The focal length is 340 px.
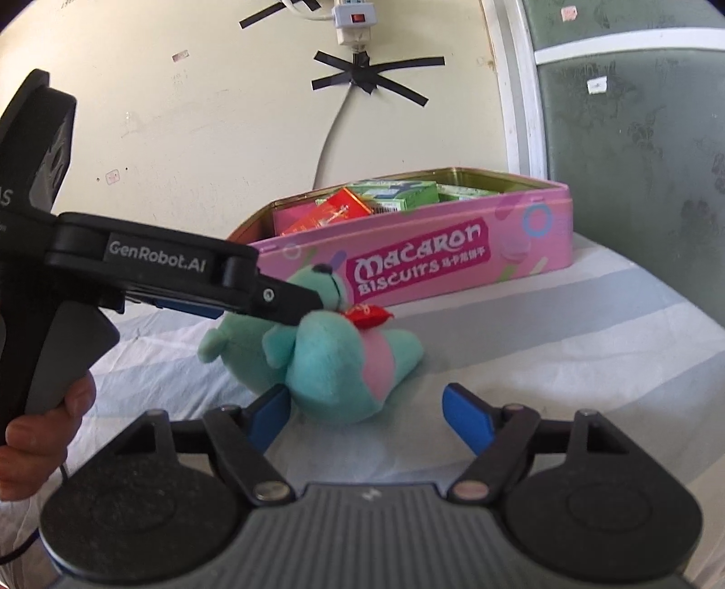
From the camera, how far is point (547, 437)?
0.257 ft

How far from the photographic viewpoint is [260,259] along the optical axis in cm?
22.6

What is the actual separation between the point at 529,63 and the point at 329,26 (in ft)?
1.104

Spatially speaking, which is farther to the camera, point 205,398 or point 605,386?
point 205,398

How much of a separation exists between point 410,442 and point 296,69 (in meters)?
0.571

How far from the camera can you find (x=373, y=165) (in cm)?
54.6

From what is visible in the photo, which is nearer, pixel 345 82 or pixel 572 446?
pixel 572 446

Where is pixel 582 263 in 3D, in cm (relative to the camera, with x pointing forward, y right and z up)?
(26.3, 19.4, 4.2)

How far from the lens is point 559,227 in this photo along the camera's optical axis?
0.801 ft

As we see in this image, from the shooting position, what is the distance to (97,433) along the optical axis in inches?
6.72

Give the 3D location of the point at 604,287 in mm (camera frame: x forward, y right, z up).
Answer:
(225, 189, 18)

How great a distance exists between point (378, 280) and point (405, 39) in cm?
49.3

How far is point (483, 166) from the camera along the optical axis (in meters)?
0.568

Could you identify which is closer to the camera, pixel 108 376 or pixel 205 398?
pixel 205 398

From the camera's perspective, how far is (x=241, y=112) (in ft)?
1.537

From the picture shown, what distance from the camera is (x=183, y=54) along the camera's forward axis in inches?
15.44

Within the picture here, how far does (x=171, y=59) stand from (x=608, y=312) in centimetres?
71.5
